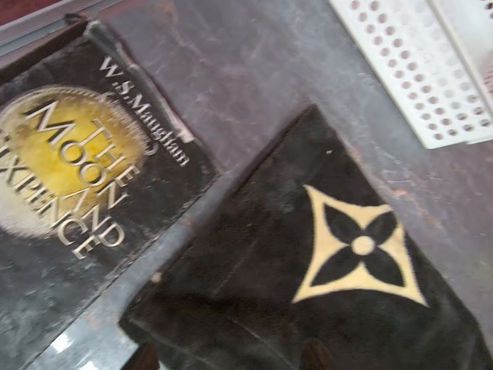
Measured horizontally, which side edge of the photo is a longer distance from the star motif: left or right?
left
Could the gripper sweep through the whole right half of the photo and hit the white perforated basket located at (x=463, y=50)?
yes
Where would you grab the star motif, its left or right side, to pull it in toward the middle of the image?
left
